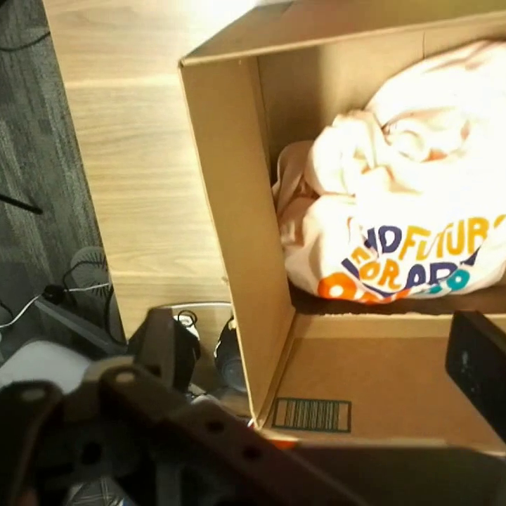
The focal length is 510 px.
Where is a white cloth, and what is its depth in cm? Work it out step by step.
Position in the image: (438, 176)
Edges: (384, 302), (463, 45)
Apparent size = √((463 − 384)² + (302 − 45)²) = 269 px
Real size ≈ 28.4 cm
Distance = focal length × real size / apparent size = 510 × 28.4 / 269 = 53.8 cm
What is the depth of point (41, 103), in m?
1.53
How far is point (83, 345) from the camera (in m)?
1.83
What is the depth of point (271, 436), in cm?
49.6
